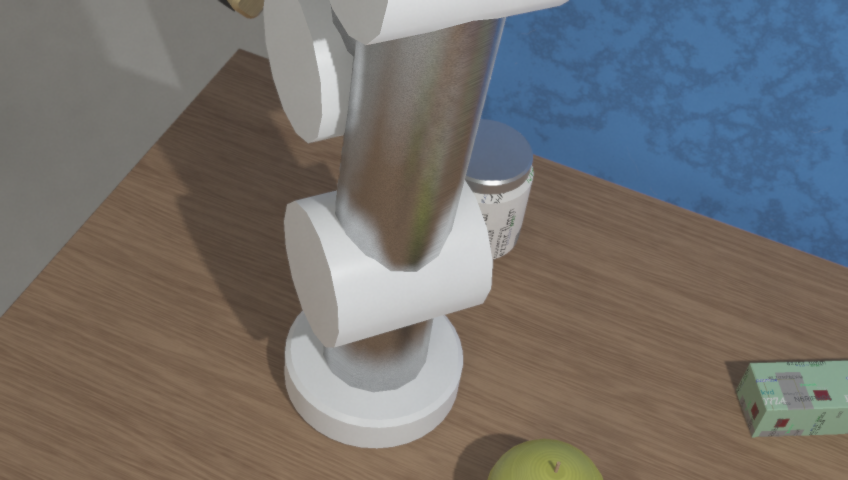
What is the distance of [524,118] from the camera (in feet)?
4.088

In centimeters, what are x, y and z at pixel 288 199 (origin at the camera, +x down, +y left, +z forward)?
(-3.5, 11.7, 102.7)

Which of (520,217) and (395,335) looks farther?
(520,217)

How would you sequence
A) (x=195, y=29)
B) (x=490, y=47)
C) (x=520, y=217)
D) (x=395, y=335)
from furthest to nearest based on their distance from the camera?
1. (x=195, y=29)
2. (x=520, y=217)
3. (x=395, y=335)
4. (x=490, y=47)

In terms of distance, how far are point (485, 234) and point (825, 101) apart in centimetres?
46.9

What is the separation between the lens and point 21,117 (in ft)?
6.394

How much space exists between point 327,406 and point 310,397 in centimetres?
1.5

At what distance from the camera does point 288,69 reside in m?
0.724

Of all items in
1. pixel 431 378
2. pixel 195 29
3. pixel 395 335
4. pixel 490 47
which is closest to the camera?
pixel 490 47

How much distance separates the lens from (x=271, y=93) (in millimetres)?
1117

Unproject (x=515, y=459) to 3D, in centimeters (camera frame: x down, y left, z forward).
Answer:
(14.7, -6.1, 79.2)

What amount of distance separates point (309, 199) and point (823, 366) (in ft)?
1.396

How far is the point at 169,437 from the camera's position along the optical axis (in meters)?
0.857

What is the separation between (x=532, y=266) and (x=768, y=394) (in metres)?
0.223

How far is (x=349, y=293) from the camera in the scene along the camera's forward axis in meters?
0.746

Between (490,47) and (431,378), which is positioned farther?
(431,378)

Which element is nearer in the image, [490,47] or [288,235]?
[490,47]

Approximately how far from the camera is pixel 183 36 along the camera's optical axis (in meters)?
2.130

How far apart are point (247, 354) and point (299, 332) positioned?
0.053 metres

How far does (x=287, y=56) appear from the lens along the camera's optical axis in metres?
0.719

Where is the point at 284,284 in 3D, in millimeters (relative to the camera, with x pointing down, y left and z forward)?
(36, 113, 963)

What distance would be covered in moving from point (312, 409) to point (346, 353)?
0.173 ft

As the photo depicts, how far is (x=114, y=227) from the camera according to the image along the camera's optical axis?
0.986 meters
